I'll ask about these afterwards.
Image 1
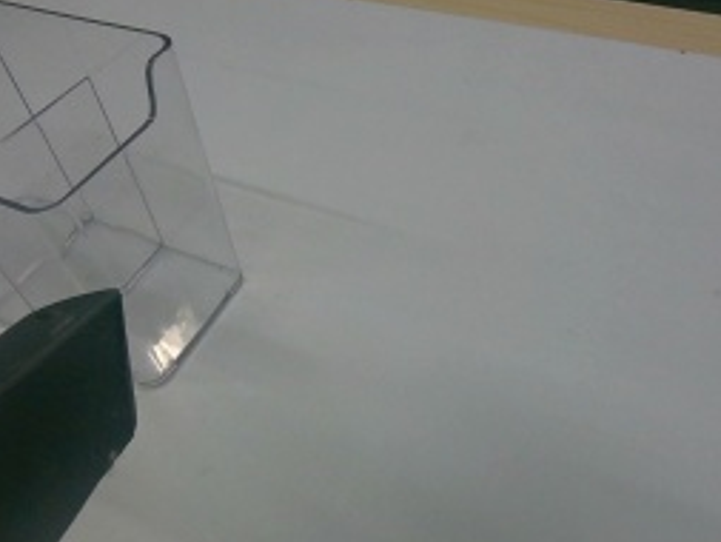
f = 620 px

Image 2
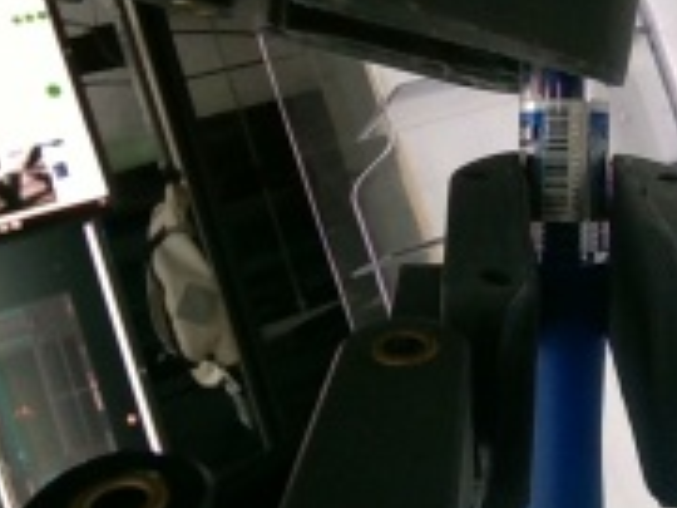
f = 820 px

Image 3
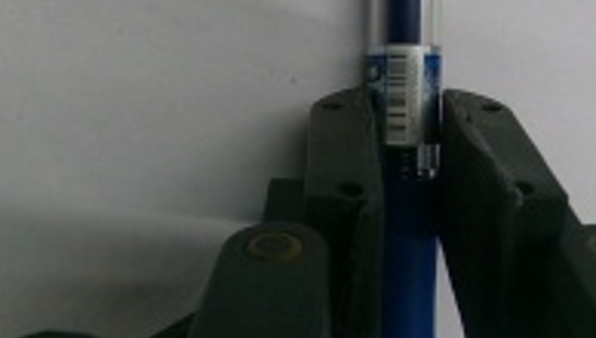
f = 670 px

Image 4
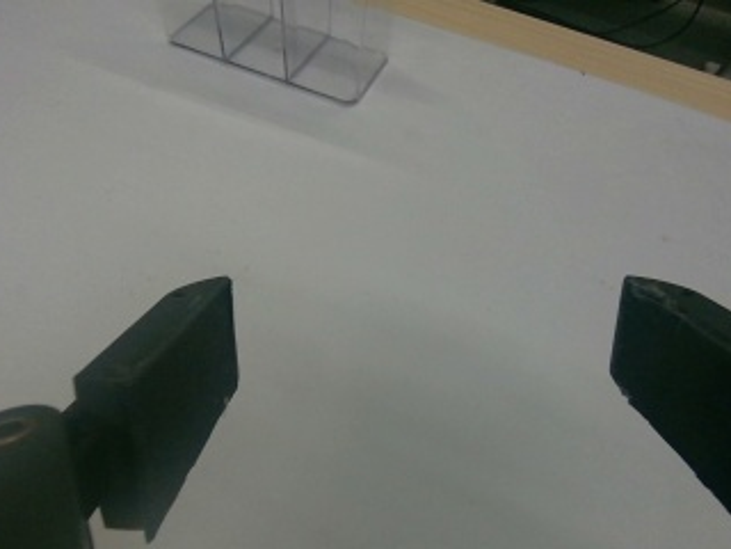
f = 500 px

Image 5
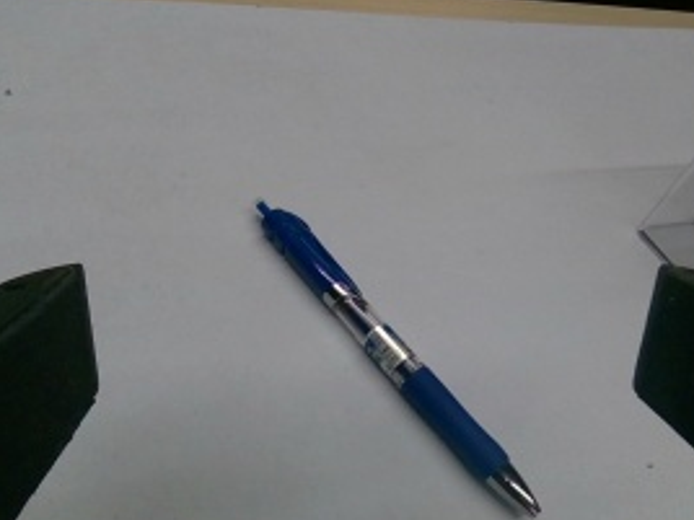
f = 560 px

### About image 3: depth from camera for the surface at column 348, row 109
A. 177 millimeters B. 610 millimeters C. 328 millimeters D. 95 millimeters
D.

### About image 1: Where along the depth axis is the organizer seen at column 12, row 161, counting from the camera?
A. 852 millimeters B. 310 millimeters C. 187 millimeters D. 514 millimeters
C.

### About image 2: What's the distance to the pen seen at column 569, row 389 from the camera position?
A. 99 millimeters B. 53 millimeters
A.

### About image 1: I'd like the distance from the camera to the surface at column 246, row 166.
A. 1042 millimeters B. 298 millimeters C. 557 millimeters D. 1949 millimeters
B.

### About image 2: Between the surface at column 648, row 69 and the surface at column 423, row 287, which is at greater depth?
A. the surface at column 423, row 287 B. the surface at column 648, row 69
B.

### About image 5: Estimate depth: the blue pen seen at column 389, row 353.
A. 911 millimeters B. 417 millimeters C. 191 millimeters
C.

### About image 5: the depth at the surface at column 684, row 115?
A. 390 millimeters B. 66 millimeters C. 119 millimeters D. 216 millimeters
A.

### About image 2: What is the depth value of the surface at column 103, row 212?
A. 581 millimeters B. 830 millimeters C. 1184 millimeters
C.

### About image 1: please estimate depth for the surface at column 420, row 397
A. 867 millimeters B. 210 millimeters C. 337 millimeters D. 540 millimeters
B.

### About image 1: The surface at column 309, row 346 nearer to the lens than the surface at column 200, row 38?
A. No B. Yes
B.

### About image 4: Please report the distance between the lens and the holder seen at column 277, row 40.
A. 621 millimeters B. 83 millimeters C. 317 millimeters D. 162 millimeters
C.

